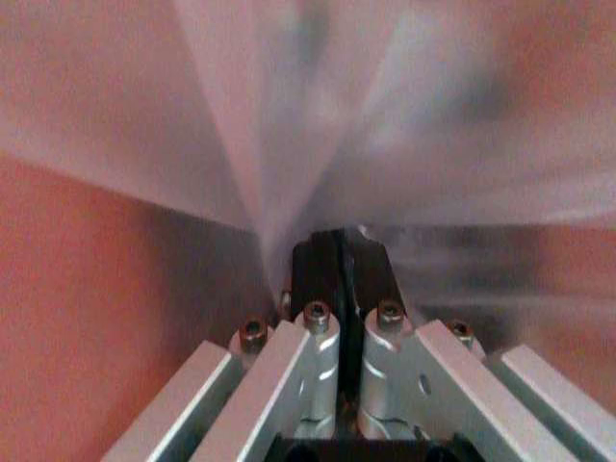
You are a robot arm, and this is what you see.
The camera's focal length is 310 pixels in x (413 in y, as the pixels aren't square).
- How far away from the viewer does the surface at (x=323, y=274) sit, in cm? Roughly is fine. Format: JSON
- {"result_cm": 9}
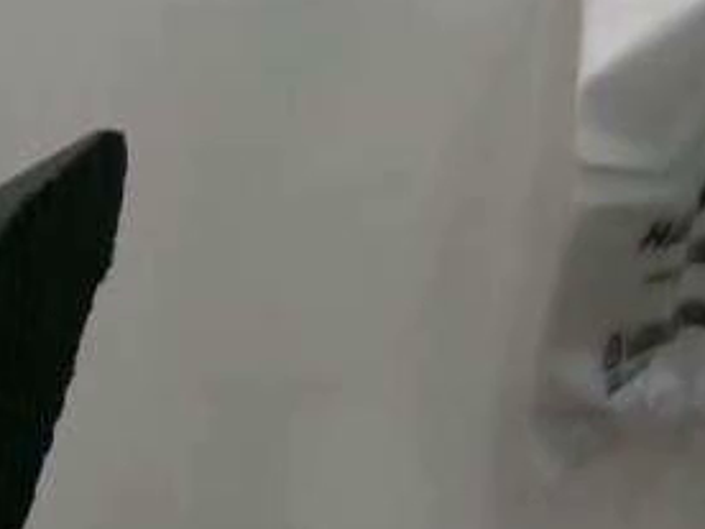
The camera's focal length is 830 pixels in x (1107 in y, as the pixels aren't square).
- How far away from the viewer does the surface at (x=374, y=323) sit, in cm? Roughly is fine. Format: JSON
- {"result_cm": 49}
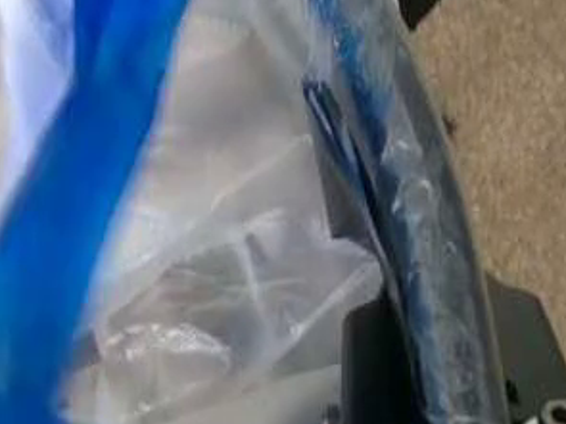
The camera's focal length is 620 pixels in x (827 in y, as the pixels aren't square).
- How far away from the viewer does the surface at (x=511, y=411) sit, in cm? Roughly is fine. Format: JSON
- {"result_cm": 9}
